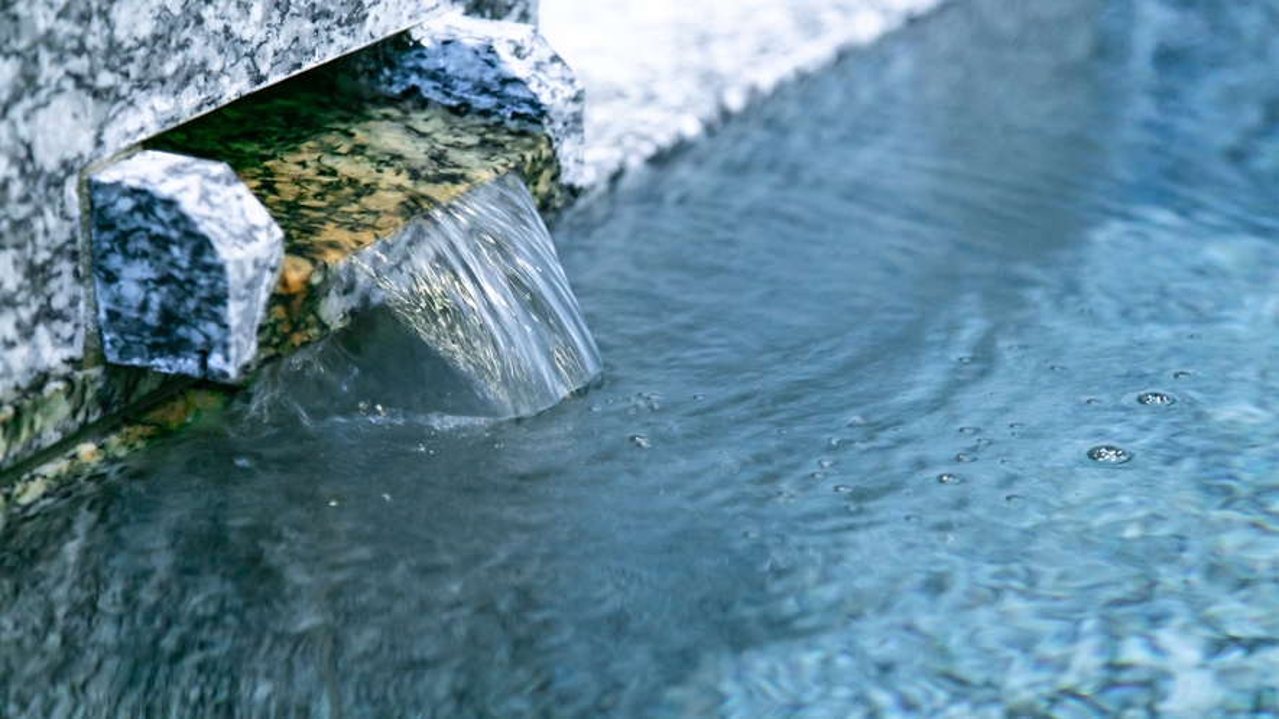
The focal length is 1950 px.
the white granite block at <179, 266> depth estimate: 107.0 cm.
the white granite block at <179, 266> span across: 10.6 cm.
